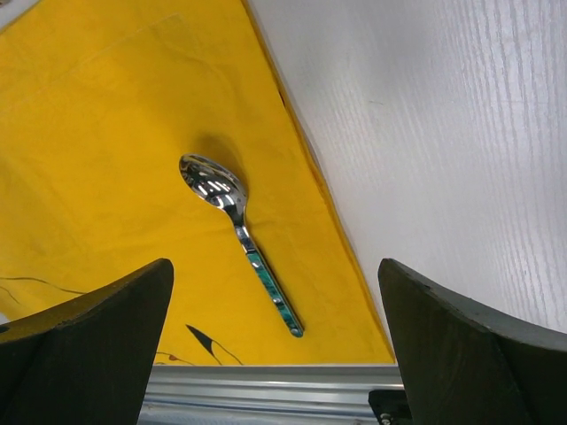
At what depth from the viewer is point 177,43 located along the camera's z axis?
0.211 metres

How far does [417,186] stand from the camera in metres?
0.226

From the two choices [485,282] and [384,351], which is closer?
[485,282]

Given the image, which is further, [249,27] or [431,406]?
[249,27]

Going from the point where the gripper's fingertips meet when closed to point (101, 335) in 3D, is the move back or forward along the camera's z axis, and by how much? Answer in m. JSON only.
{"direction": "back", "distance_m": 0.060}

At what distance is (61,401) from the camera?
0.241 feet

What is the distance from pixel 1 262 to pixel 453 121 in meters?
0.517

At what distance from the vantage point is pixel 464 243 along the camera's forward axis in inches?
9.50

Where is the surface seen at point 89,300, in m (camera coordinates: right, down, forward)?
(-0.054, 0.024, 0.095)

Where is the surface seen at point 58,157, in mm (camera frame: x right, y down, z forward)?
(-193, -50, 295)

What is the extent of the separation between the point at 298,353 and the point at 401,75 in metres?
0.293

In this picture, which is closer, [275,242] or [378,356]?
[275,242]

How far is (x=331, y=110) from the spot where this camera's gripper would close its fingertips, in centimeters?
11.0

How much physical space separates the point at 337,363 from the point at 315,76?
11.35 inches

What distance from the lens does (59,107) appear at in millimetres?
264

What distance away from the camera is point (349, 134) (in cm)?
21.8

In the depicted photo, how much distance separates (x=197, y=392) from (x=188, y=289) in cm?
23.7

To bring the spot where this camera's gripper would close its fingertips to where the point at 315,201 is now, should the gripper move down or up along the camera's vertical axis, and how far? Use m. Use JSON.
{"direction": "up", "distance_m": 0.030}

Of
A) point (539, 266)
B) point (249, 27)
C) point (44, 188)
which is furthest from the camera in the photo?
point (44, 188)

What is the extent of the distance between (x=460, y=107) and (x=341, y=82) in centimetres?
6.8

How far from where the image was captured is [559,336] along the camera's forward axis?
0.072m

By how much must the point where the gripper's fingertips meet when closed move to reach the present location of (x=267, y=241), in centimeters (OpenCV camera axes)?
(-0.9, 0.1, 13.7)

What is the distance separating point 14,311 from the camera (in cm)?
50.1

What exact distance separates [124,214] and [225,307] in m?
0.135

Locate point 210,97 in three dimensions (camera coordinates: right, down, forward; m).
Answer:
(-0.048, -0.077, 0.226)

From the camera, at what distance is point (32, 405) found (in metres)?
0.066

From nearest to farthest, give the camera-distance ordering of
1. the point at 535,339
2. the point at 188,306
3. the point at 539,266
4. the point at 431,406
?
1. the point at 535,339
2. the point at 431,406
3. the point at 539,266
4. the point at 188,306
